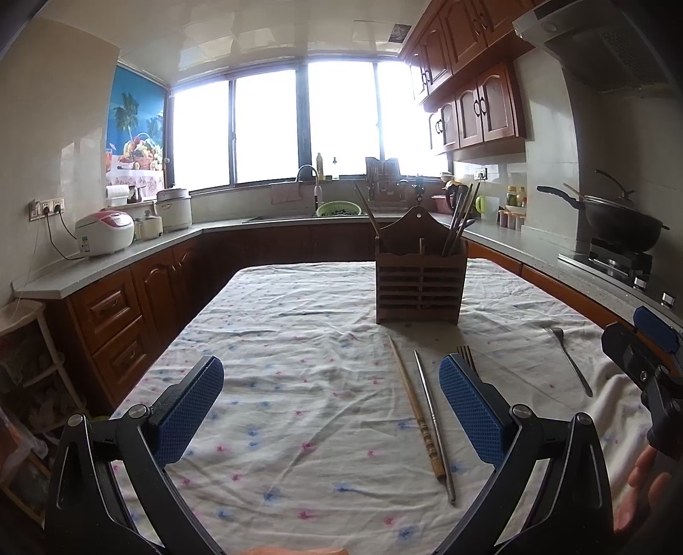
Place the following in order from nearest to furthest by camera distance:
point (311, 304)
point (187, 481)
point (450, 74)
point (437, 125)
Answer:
point (187, 481) < point (311, 304) < point (450, 74) < point (437, 125)

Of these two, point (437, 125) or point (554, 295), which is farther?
point (437, 125)

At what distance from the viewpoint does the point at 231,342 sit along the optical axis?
0.381m

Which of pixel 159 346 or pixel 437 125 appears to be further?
pixel 437 125

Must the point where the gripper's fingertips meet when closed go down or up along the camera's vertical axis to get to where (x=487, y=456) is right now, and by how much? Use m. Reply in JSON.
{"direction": "down", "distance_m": 0.022}

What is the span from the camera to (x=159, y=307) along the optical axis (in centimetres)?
111.2

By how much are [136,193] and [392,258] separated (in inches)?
77.59

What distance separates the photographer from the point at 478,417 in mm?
71

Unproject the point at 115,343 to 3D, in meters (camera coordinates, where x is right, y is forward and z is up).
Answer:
(-0.842, 0.768, -0.251)

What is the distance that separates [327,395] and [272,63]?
2.659m

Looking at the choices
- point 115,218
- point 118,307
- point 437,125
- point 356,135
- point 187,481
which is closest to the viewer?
point 187,481

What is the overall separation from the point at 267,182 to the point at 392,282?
2.051 m

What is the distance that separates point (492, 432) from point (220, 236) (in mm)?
1713

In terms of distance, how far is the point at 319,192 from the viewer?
1.900 metres

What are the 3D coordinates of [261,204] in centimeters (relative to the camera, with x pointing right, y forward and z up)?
(-55.1, 205.2, 62.2)

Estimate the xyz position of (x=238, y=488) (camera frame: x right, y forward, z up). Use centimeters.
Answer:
(-7.3, 15.5, -16.9)

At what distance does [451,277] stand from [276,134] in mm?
2224

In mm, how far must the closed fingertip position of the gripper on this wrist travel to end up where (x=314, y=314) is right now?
337

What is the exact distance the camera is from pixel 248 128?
204.4 cm

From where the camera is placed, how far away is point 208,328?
42.2cm

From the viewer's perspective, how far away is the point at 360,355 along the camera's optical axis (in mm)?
340

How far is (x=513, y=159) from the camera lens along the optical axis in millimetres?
1210

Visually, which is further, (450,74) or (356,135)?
(356,135)

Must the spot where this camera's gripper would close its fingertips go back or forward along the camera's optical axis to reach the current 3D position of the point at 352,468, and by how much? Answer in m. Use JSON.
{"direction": "forward", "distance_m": 0.048}

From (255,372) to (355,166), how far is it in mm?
2164

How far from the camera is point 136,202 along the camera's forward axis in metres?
1.500

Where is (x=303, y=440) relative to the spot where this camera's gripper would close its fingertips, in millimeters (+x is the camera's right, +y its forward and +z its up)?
(-23, 80, -113)
